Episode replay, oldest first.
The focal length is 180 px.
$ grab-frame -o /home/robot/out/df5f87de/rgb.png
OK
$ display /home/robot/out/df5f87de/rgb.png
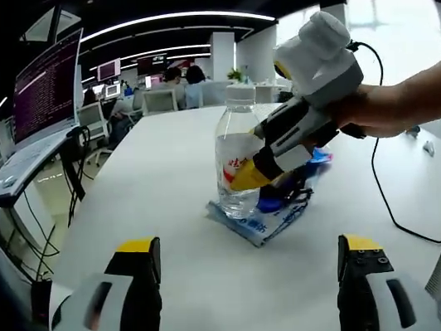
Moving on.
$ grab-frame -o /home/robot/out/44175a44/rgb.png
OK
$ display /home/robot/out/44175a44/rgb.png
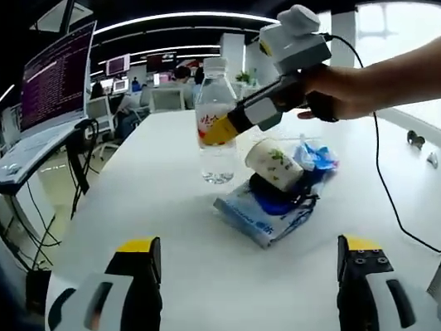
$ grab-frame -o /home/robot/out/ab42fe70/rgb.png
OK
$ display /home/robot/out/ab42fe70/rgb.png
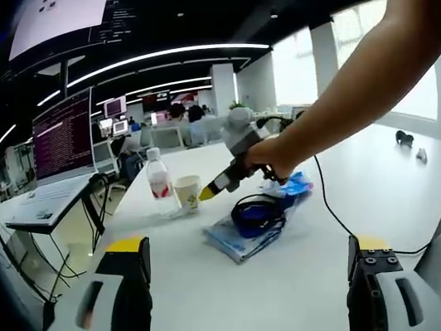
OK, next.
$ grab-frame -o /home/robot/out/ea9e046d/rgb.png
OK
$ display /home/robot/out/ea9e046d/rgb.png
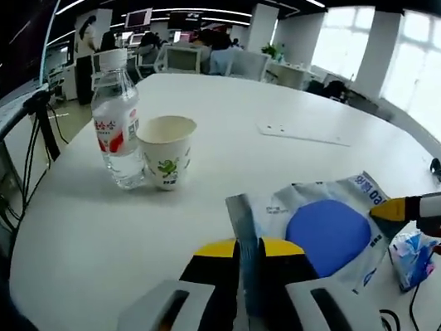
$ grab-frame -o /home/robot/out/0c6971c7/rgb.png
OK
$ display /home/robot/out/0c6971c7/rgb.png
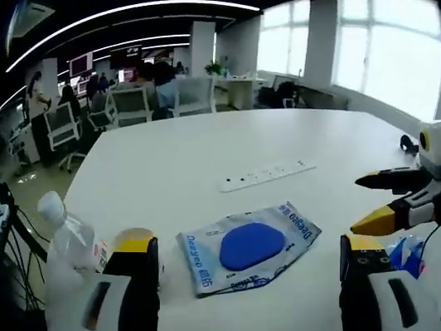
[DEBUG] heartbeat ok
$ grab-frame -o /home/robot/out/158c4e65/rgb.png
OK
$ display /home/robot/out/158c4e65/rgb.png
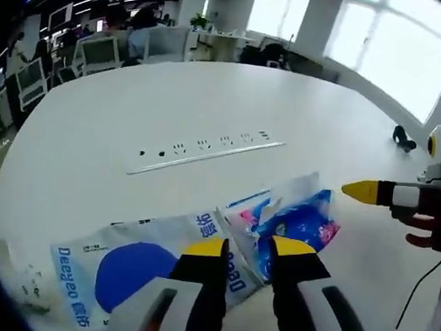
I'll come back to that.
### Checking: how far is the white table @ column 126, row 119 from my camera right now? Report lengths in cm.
I'd say 32.1 centimeters.

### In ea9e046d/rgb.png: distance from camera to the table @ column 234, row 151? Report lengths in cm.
It's about 32.1 centimeters away.

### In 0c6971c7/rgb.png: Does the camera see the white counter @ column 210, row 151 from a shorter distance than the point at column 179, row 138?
Yes

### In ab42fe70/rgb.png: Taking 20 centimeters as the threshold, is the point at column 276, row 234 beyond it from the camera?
Yes

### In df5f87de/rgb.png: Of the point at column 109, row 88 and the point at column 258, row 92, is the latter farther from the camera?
Yes

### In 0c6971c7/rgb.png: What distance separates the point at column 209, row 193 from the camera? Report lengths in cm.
38.2 centimeters.

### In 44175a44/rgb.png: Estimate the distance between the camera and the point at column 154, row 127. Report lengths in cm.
Its depth is about 72.0 centimeters.

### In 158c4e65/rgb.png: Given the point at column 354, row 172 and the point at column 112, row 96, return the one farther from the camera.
It's the point at column 112, row 96.

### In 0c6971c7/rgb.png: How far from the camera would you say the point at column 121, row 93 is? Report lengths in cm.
I'd say 155.6 centimeters.

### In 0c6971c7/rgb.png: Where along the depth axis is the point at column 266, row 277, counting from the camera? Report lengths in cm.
The camera is 20.8 centimeters from the point at column 266, row 277.

